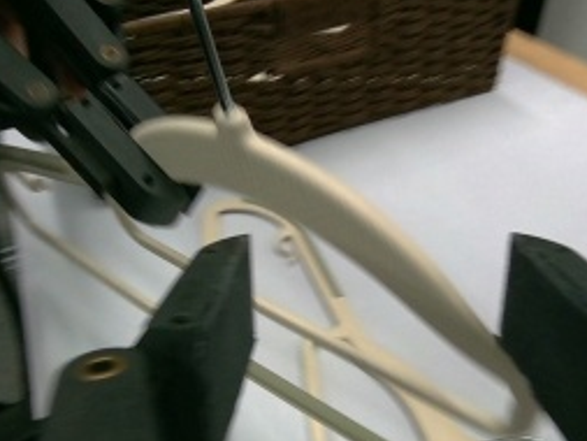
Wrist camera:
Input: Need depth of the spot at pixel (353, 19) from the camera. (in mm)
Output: 380 mm.
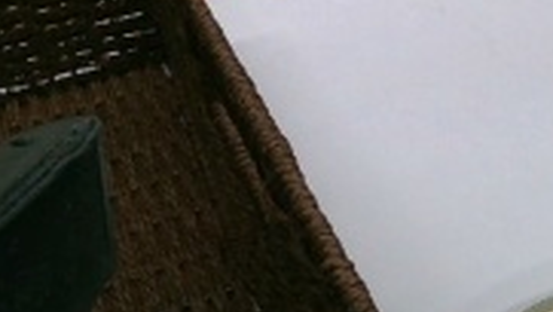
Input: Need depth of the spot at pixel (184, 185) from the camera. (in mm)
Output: 344 mm.
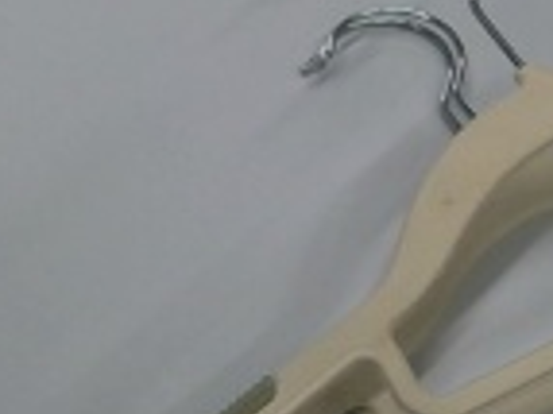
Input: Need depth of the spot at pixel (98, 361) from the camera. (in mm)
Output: 236 mm.
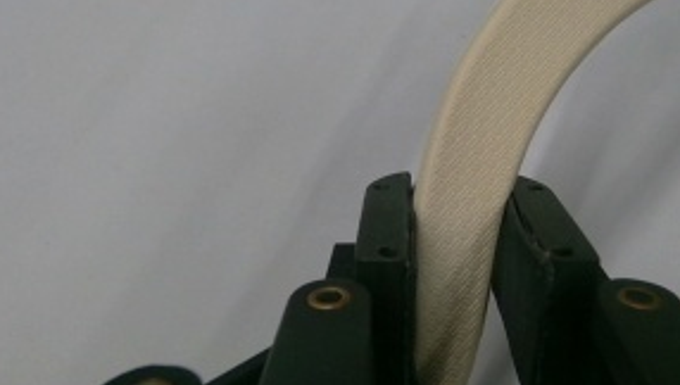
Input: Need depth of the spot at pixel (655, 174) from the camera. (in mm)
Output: 139 mm.
